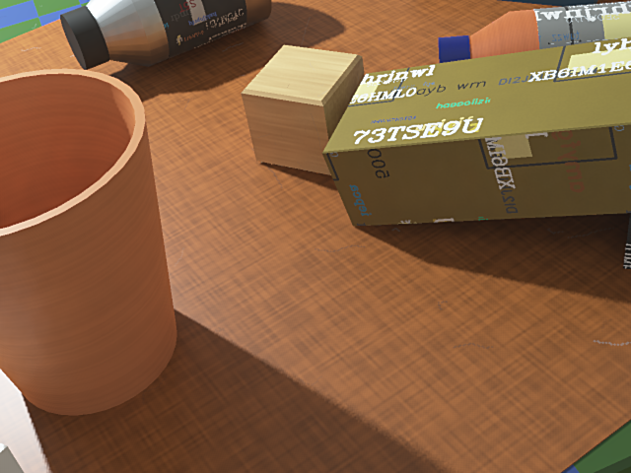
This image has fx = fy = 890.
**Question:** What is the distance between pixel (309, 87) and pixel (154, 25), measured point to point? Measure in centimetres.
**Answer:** 11.8

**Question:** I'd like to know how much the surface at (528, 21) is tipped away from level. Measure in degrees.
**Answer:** 6

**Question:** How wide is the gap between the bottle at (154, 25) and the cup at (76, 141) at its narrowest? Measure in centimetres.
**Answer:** 14.3

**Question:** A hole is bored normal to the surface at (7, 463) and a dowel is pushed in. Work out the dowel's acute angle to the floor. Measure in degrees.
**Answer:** 0

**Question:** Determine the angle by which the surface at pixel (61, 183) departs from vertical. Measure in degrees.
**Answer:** 8

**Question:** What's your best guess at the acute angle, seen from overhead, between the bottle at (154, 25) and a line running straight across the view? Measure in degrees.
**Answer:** 30

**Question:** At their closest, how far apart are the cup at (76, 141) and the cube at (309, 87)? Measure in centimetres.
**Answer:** 8.0

